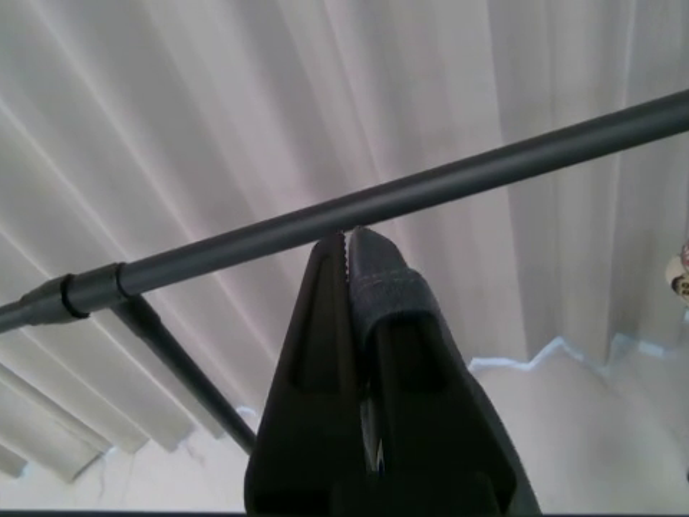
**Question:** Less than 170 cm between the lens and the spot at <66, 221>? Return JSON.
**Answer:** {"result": true}

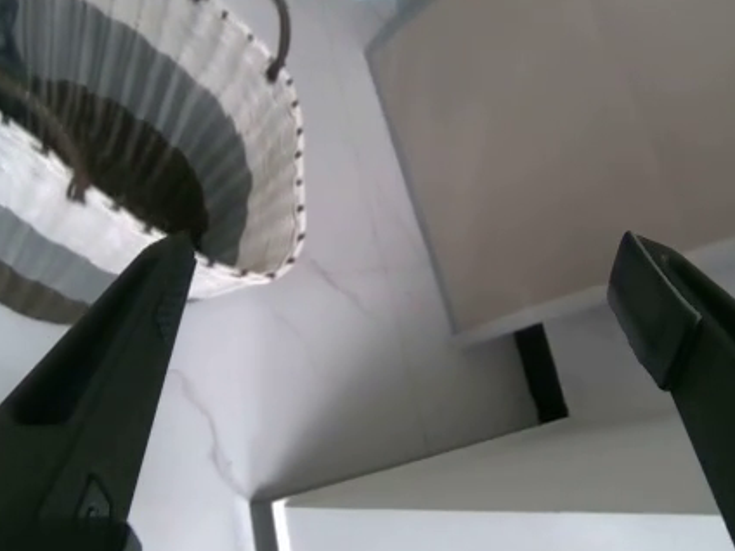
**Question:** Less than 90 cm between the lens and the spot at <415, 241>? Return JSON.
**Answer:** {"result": false}

